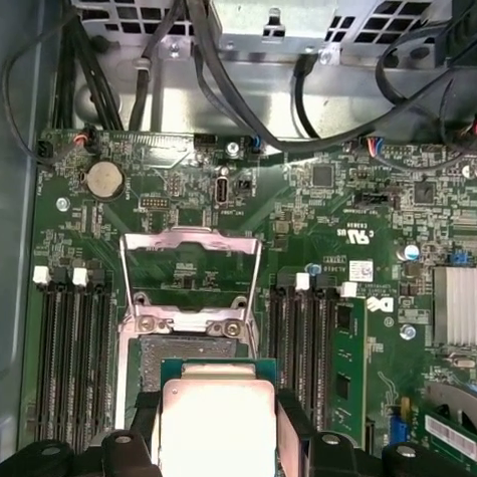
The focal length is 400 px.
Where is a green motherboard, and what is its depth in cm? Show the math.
Location: (353, 233)
Edge pixels: (29, 290), (434, 294)
Size in pixels = √((434 - 29)² + (294 - 290)²) = 405 px
Actual size ≈ 22.4 cm
Distance = focal length × actual size / size in pixels = 400 × 22.4 / 405 = 22.1 cm
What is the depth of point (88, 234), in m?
0.223
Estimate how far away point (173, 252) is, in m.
0.222
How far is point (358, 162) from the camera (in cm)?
22.6
